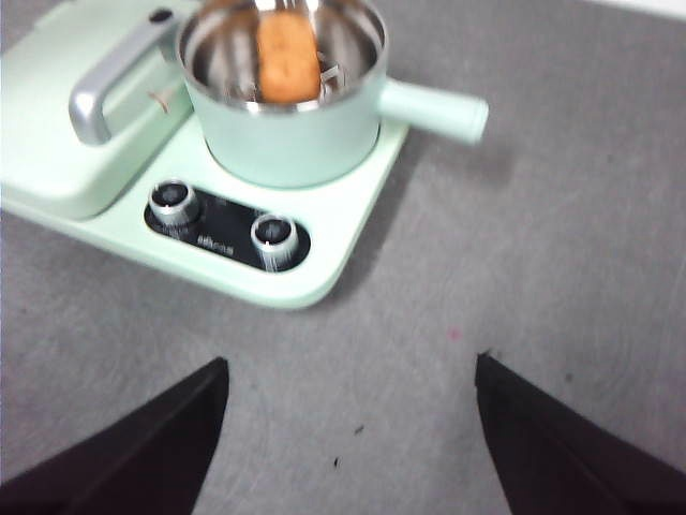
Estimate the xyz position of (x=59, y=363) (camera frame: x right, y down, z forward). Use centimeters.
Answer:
(-22.3, 8.2, 37.1)

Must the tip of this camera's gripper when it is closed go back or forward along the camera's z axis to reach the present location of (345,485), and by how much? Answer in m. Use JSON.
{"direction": "forward", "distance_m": 0.207}

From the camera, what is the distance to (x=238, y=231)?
0.368m

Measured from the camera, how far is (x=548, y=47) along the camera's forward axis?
0.581m

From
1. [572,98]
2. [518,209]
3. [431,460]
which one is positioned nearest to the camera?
[431,460]

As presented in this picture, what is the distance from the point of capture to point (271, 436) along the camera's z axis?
0.346 meters

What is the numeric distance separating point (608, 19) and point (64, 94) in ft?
2.045

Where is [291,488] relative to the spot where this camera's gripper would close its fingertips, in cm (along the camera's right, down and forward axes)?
(-4.2, 12.8, 20.6)

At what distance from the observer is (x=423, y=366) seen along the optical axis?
375 mm

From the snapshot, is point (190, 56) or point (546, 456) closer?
point (546, 456)

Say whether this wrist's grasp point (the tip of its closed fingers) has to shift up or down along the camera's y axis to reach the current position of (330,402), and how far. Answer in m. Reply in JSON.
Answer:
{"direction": "down", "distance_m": 0.080}

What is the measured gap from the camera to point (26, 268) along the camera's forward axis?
415mm

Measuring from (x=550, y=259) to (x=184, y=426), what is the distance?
15.44 inches

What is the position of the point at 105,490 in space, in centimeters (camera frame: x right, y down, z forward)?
(-3.6, 3.5, 7.1)

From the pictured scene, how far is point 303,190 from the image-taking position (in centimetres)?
39.4

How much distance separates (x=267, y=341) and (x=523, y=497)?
305mm

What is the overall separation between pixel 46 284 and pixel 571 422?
43.5 centimetres

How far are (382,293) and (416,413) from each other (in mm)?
101

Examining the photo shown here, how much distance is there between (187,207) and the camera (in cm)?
36.3

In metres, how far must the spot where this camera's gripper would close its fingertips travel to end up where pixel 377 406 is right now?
0.250

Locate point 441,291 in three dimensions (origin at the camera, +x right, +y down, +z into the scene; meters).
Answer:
(0.076, 0.030, 0.409)

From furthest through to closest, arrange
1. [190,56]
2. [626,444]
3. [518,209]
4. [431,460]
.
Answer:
1. [518,209]
2. [190,56]
3. [431,460]
4. [626,444]

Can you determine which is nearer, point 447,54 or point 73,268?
point 73,268

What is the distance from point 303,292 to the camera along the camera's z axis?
34.6 centimetres

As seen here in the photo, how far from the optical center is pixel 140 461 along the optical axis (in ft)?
0.265

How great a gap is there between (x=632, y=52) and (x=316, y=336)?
0.515 meters

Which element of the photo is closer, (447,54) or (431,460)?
(431,460)
